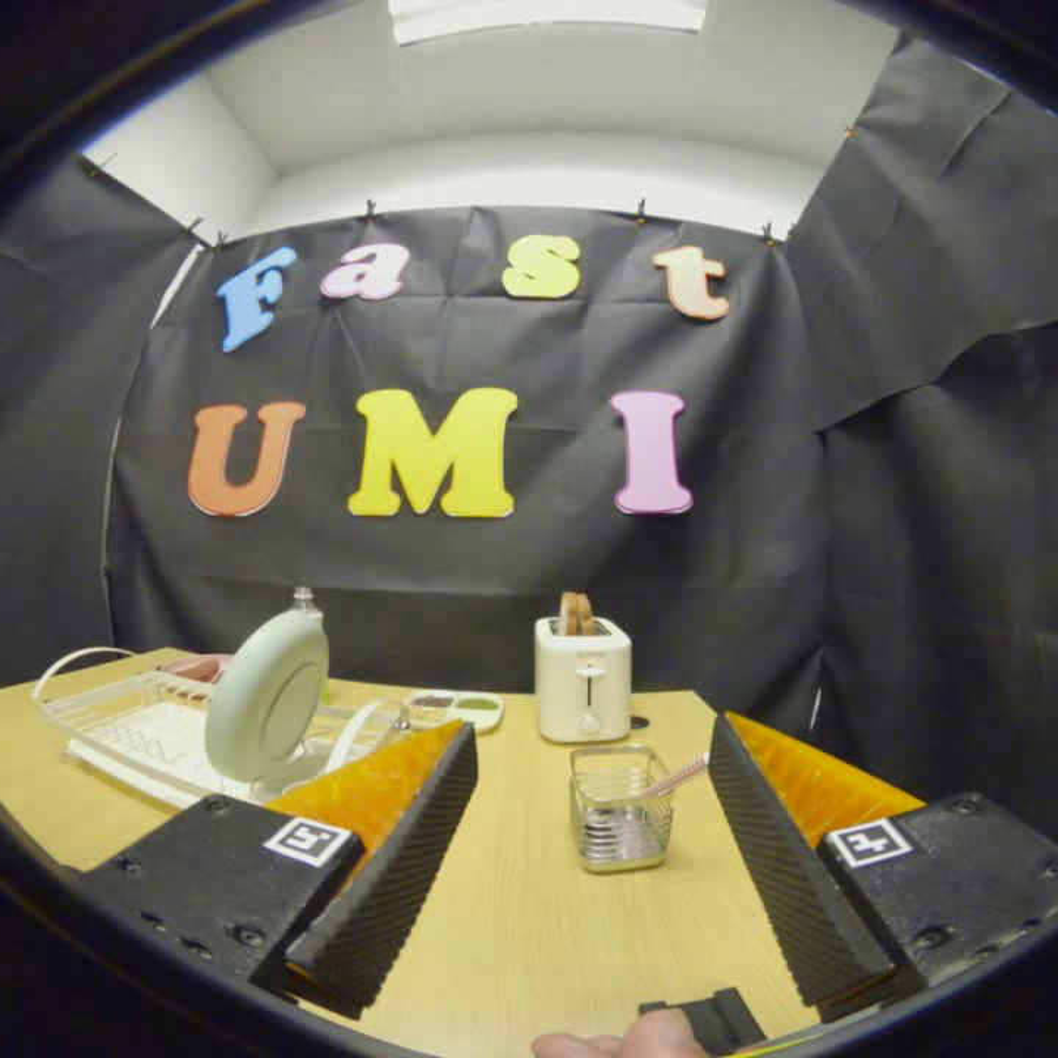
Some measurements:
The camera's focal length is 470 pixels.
Where in the image can you see the white toaster? Answer: [582, 678]
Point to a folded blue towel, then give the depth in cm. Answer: Folded blue towel not visible
